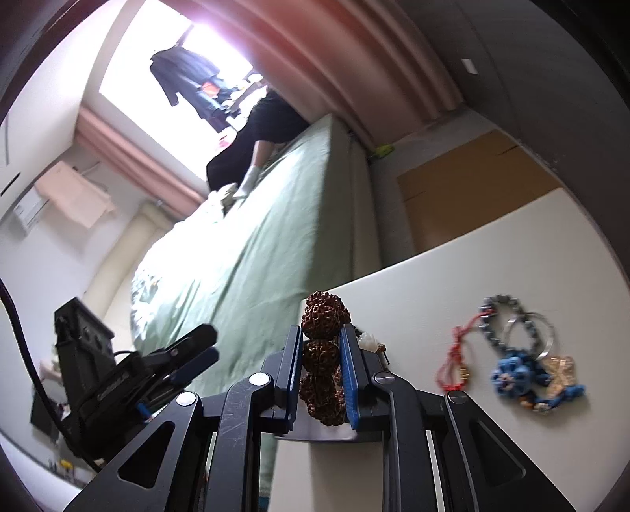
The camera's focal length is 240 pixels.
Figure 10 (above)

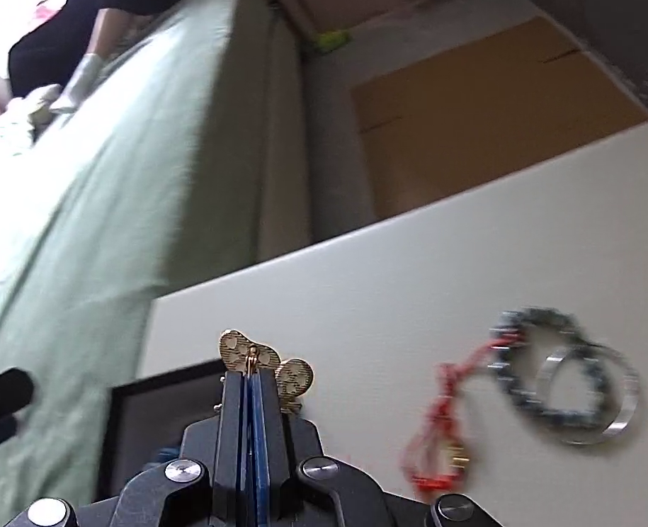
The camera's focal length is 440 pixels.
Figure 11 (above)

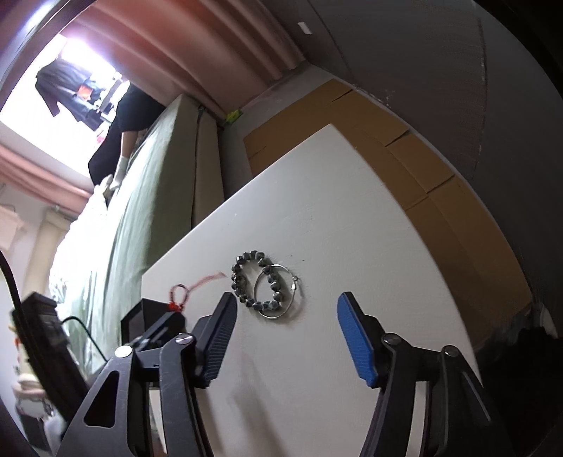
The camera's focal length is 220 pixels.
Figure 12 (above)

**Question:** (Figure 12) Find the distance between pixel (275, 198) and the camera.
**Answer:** I'd estimate 9.1 in.

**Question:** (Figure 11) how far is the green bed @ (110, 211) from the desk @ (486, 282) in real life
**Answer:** approx 19.2 in

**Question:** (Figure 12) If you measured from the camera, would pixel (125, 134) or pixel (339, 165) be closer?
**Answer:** It's pixel (339, 165).

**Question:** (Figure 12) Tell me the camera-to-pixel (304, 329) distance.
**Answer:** It's 6.5 in away.

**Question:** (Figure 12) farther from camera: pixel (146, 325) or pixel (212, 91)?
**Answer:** Pixel (212, 91) is further.

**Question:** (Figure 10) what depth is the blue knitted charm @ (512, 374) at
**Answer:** About 5.3 in from the camera.

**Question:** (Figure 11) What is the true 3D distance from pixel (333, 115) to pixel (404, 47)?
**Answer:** Somewhere around 13.7 in.

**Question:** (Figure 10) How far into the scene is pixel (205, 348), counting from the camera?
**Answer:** Depth: 6.5 in.

